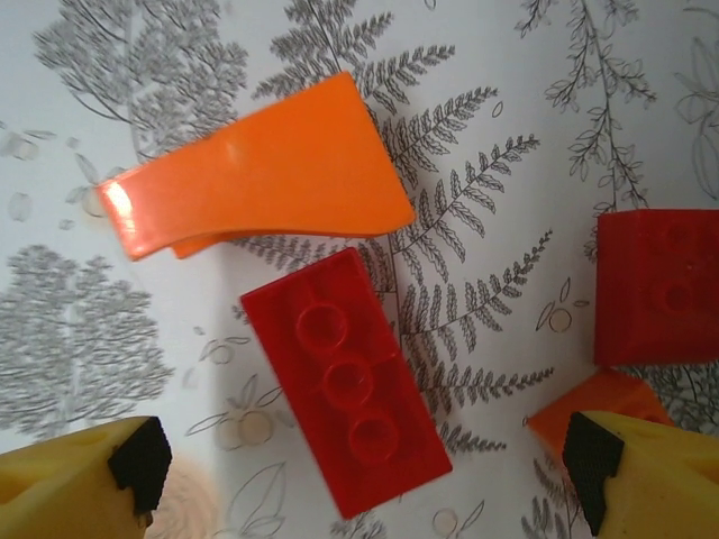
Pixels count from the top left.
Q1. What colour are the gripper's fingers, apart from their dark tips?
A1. Yellow

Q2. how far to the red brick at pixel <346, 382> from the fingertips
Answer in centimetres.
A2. 2.0 cm

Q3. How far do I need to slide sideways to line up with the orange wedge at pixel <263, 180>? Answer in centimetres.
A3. left 2.3 cm

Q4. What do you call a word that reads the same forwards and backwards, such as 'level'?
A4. A palindrome

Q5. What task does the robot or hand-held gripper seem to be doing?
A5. It seems to be getting ready to pick up toy building blocks from a patterned surface.

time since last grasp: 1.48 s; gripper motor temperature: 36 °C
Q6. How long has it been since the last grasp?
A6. 1.48 s

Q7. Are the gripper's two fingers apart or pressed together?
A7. Apart

